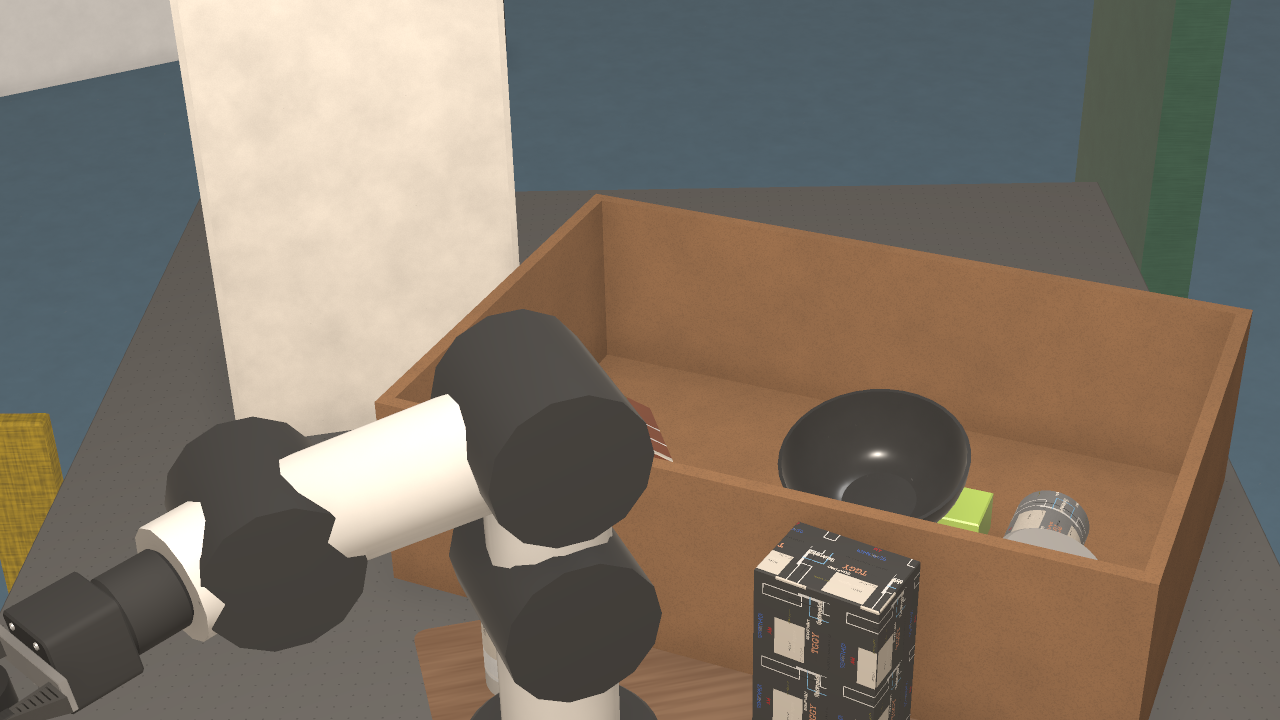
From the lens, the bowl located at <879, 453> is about 157 centimetres away.
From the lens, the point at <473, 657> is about 144 centimetres away.
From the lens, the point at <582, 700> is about 125 centimetres away.
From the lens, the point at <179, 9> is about 149 centimetres away.
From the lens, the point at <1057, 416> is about 165 centimetres away.
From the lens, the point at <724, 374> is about 178 centimetres away.
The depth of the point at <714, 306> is 175 centimetres.
